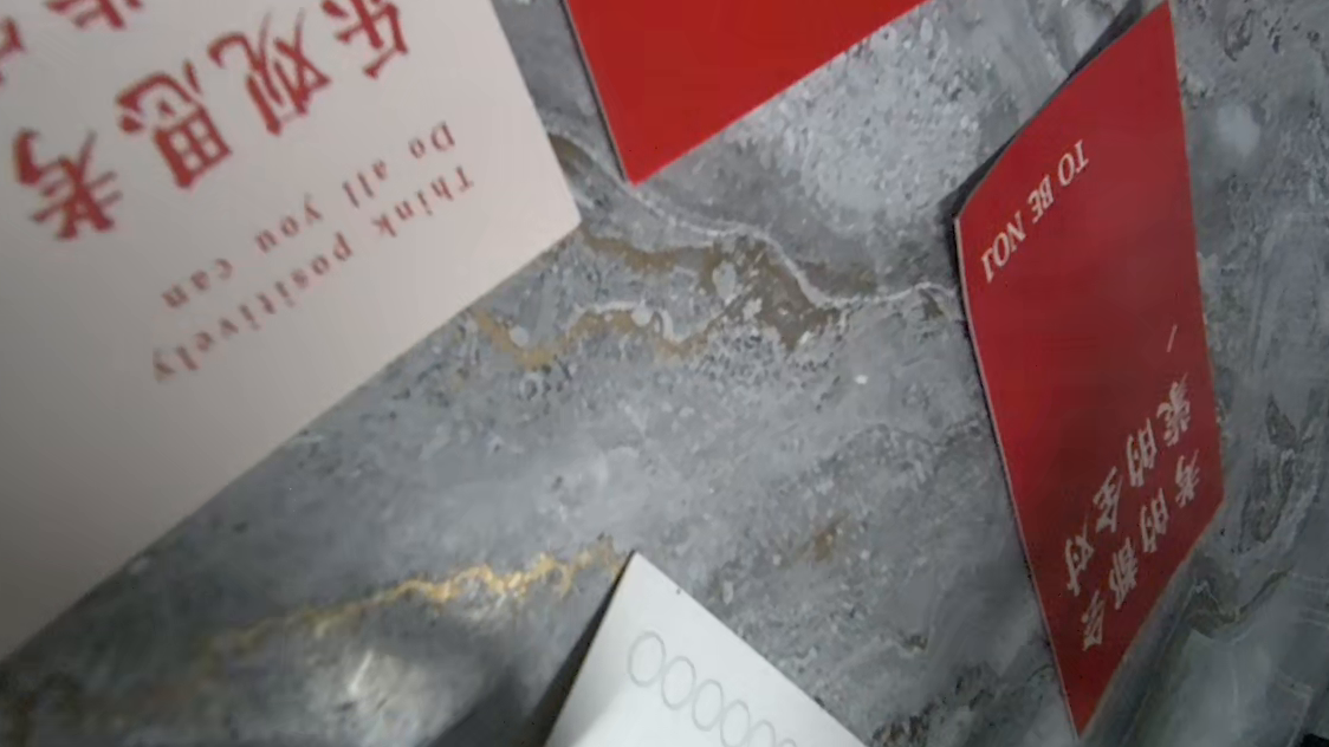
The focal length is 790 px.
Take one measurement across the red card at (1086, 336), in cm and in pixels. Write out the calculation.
Real size ≈ 14.2 cm
Edge pixels: (1059, 91), (1123, 655)
Size in pixels = √((1123 - 1059)² + (655 - 91)²) = 568 px
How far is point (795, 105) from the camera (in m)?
0.124
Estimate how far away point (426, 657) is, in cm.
9.8
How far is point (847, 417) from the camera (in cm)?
13.9
